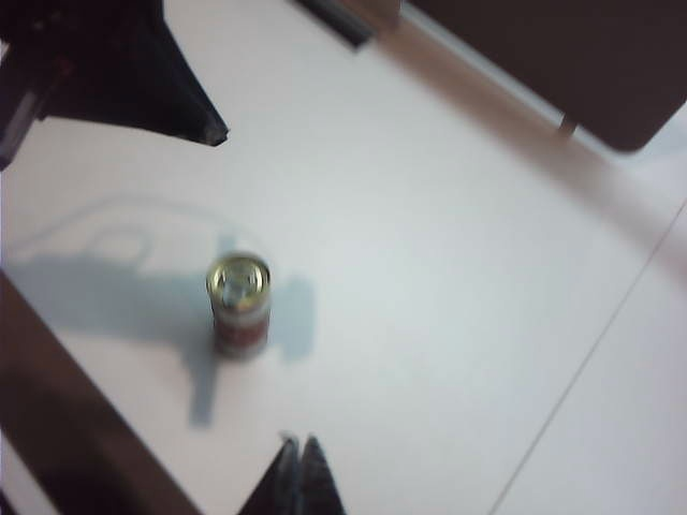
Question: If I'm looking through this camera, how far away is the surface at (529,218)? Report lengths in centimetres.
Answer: About 63.6 cm.

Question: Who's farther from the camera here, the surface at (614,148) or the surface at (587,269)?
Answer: The surface at (614,148).

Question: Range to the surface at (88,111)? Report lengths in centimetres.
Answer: About 22.0 cm.

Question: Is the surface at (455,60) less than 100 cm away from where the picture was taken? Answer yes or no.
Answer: Yes.

